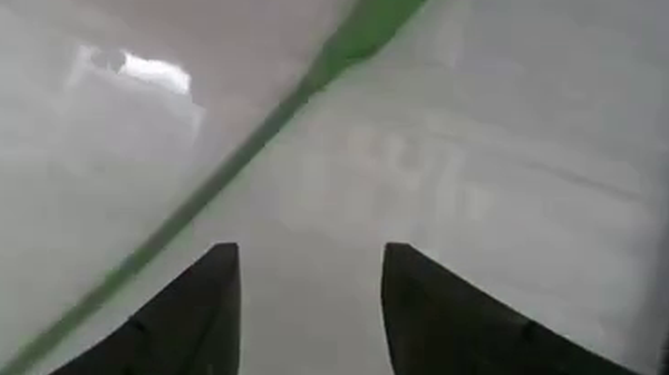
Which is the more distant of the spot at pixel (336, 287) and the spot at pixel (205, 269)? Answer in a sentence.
I think the spot at pixel (336, 287).
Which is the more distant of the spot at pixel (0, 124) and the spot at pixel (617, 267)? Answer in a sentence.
I think the spot at pixel (617, 267).
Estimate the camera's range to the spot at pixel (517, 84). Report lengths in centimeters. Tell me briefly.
Around 18.8 cm.
